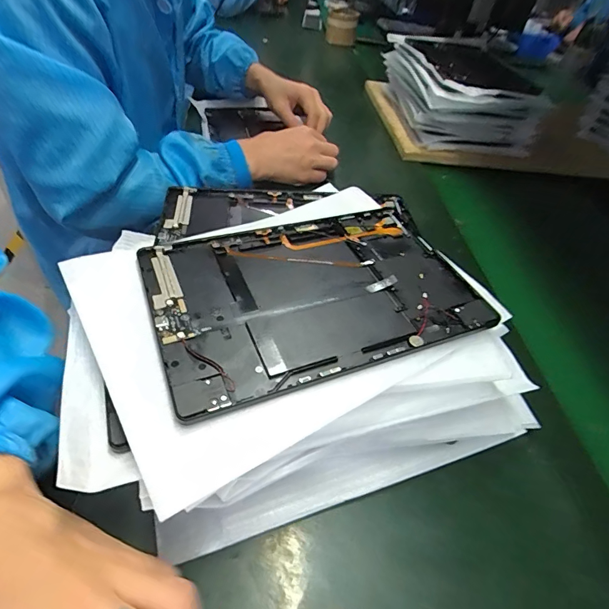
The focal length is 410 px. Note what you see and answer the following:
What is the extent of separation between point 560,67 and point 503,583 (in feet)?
3.21

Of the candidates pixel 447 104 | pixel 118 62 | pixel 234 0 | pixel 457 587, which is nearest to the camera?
pixel 457 587

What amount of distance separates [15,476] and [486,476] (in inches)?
11.99

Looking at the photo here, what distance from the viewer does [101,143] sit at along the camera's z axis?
398 millimetres

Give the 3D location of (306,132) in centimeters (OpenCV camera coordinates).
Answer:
(0.3, -22.2, 52.6)

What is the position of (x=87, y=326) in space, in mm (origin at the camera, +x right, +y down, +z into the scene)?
(-138, 14, 260)

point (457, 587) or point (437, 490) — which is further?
point (437, 490)

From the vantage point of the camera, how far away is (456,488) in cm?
29.3

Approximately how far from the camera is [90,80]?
1.250 ft

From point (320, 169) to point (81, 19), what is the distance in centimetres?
30.0

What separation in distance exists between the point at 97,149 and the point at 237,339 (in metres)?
0.27

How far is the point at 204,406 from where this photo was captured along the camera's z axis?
0.23 m

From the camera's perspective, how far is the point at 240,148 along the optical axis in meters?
0.50

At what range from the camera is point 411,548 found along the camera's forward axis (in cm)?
27.2

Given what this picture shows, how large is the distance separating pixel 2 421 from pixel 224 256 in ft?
0.58

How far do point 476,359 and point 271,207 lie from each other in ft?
0.74

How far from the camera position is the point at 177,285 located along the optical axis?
0.966ft

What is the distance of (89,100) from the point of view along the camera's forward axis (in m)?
0.38

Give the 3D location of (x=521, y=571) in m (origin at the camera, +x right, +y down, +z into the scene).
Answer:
(0.140, 0.172, 0.263)

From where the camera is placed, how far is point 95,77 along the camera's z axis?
389mm

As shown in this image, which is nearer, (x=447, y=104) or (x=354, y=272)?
(x=354, y=272)

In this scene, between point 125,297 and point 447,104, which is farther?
point 447,104

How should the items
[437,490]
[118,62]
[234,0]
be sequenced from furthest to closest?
1. [234,0]
2. [118,62]
3. [437,490]
